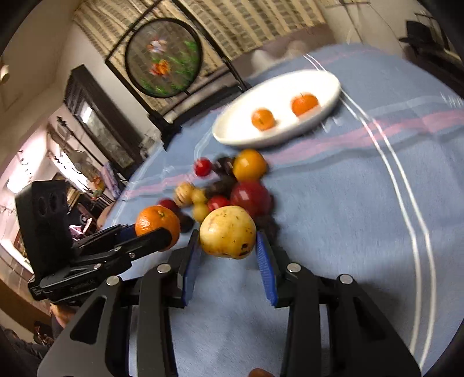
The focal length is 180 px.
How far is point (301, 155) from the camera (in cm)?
19.7
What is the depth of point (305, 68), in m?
0.356
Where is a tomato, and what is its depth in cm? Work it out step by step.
Pixel: (250, 195)
Opposite edges: (234, 186), (270, 209)
Size in pixels = sqrt((270 - 234)^2 + (209 - 186)^2) = 43 px
Physical size: about 4.2 cm
Distance from the camera = focal length * physical size / size in pixels = 180 * 4.2 / 43 = 17.6 cm
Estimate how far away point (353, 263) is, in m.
0.097
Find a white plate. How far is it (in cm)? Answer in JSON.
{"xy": [232, 128], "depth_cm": 35.0}
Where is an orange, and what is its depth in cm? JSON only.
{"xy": [303, 102], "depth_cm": 21.5}
